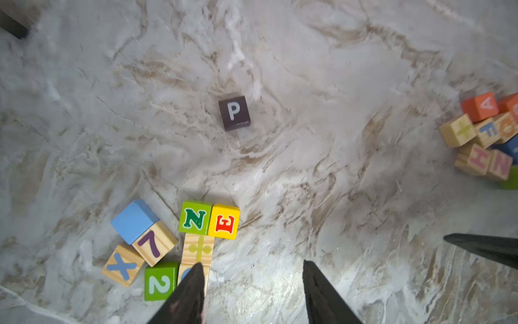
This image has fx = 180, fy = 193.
[request] With the gripper opened to 10mm, will the block seen at (224, 224) fit between the fingers?
[reply] No
[request] Depth estimate for the cube seen at (160, 281), please.
[reply] 179mm
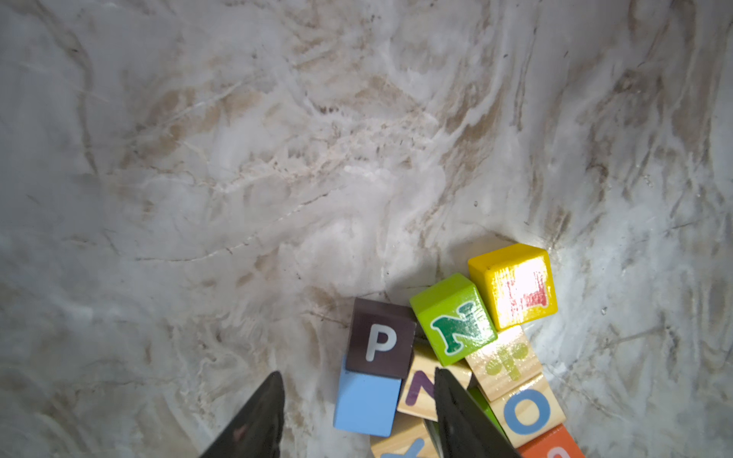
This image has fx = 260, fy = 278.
[request] With the gripper opened to 60mm, will the cube seen at (383, 323) fit between the fingers?
[reply] Yes
[request] Depth estimate for the cube seen at (383, 323), please.
[reply] 120mm
